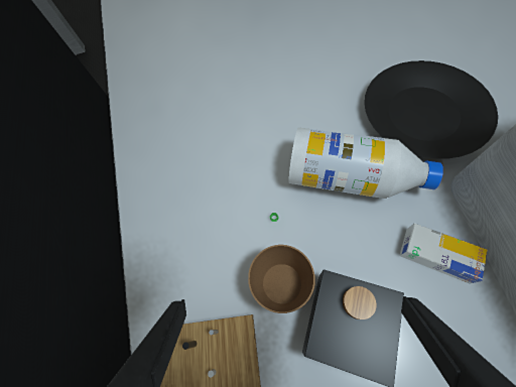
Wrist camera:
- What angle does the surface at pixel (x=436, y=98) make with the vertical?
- approx. 90°
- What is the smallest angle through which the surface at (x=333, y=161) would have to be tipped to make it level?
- approx. 32°
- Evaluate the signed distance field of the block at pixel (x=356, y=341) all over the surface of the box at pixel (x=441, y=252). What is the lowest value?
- approx. 1.8in
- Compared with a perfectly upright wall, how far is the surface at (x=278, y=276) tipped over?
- approx. 90°
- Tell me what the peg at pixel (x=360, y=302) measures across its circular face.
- approx. 1.1in
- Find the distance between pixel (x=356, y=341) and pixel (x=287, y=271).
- approx. 3.7in
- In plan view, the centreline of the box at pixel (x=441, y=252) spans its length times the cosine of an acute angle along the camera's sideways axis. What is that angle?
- approx. 25°
